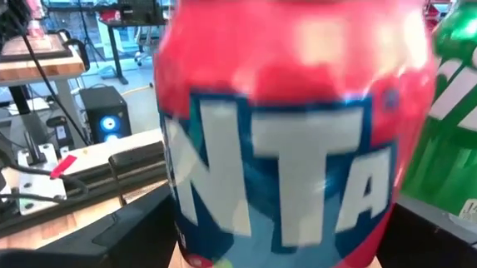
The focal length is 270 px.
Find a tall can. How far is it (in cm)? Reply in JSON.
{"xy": [294, 86], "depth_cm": 5.2}
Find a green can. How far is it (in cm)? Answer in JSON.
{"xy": [462, 171], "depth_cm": 12.1}
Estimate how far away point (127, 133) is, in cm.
177.0
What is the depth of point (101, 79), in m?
3.46
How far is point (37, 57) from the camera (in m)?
1.16
